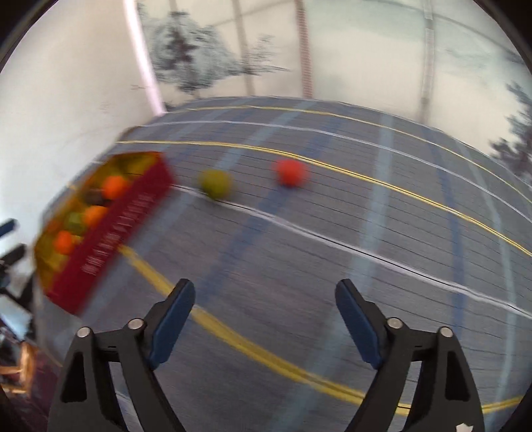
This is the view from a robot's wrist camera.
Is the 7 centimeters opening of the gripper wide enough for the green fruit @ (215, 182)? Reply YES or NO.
YES

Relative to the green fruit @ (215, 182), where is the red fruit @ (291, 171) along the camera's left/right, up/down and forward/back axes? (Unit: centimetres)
right by 8.0 centimeters, up by 1.2 centimeters, forward by 0.4 centimeters

